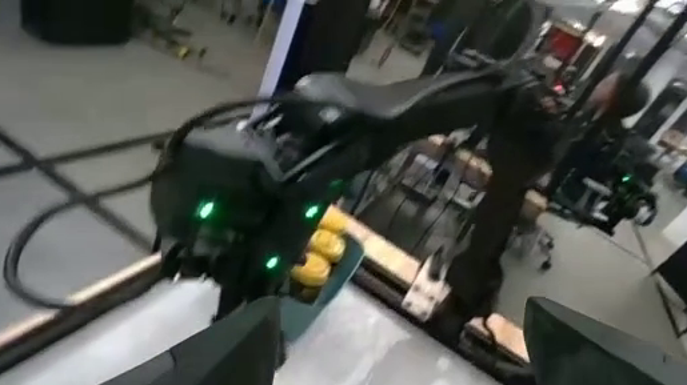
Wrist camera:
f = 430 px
fingertip plane to the yellow-lidded jar at 303,291: 0.393 metres
the yellow-lidded jar at 303,291 lateral side: left
